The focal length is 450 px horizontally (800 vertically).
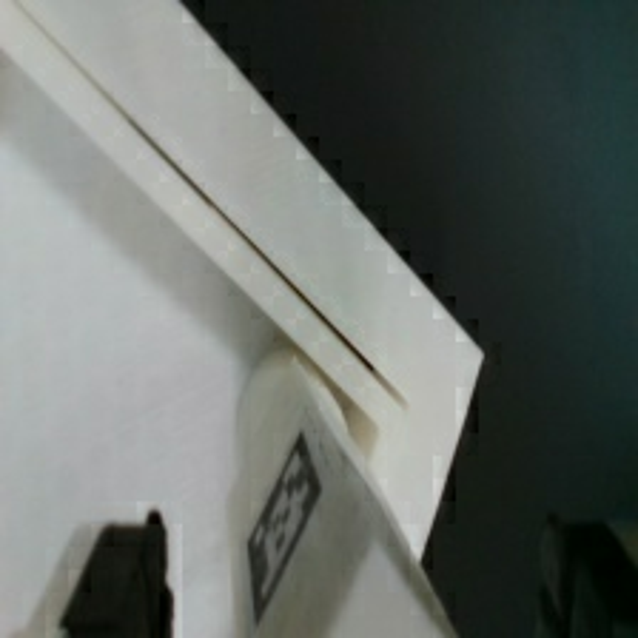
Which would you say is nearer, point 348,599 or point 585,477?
point 348,599

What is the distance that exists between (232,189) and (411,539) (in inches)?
3.30

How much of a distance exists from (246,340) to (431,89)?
8.3 centimetres

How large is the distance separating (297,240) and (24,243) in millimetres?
79

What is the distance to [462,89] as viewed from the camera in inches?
6.54

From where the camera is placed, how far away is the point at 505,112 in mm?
172

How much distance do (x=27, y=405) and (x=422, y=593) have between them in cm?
12.1

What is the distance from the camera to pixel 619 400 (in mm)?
201

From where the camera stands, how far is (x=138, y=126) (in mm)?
112

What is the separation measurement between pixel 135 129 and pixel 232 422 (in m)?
0.06

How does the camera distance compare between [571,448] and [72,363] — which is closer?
[72,363]

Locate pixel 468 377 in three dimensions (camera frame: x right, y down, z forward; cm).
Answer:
(4.7, 1.2, 14.6)

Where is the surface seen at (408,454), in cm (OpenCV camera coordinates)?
(2.7, 2.5, 14.2)

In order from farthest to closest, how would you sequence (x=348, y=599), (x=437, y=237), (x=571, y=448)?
1. (x=571, y=448)
2. (x=437, y=237)
3. (x=348, y=599)

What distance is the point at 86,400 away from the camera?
0.14 meters

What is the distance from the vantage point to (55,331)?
135mm

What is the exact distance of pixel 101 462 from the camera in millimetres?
142

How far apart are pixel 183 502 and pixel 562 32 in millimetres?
171

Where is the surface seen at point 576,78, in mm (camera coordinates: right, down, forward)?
(100, -52, 179)

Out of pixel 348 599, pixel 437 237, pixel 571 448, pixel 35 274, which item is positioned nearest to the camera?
pixel 348 599

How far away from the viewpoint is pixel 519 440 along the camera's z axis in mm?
189

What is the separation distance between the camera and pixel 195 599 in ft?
0.51
